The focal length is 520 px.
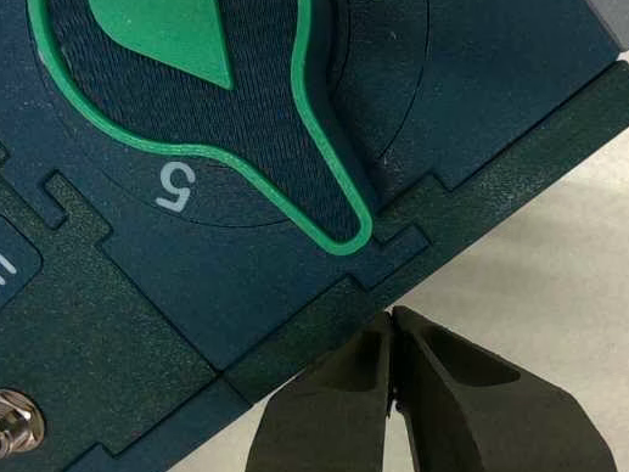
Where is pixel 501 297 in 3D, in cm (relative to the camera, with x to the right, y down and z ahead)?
(6.7, 2.2, 18.0)

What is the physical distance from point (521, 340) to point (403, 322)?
8.2 centimetres

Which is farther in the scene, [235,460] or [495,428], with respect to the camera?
[235,460]

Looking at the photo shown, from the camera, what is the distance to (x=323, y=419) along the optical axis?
0.077m

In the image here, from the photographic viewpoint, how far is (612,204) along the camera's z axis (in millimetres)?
165

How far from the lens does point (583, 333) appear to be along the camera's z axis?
0.176 m

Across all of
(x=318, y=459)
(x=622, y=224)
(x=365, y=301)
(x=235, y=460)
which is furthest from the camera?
(x=235, y=460)

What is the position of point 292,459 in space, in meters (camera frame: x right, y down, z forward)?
(-0.003, 0.030, 0.071)

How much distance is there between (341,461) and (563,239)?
0.435 feet

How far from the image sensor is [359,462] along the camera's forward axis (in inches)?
2.75

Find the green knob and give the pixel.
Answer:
[202,77]

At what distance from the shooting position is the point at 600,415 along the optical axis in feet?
0.598

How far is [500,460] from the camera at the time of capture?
6.9 cm

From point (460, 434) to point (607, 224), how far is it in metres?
0.123

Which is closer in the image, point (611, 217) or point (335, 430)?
point (335, 430)

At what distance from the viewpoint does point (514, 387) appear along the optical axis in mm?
85

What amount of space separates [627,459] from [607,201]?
0.100 metres

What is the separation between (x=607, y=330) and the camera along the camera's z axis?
0.174 meters
